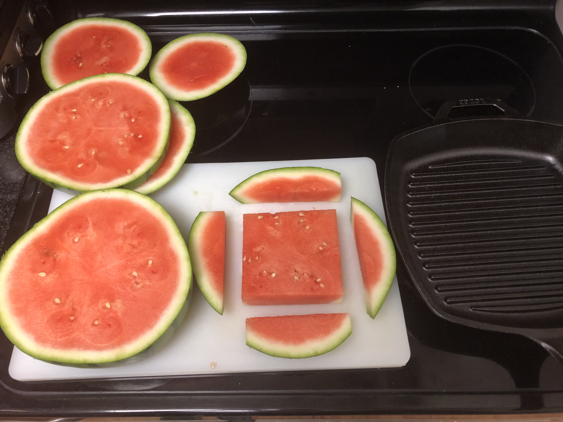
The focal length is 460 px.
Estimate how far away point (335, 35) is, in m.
0.751
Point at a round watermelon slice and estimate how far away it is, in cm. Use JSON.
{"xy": [95, 134], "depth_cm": 58.6}
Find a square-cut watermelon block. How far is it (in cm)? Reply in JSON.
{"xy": [291, 259], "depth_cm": 55.1}
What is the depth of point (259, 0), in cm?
72.7
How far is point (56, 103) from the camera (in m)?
0.598
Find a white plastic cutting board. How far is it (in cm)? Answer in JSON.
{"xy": [228, 329], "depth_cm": 54.0}
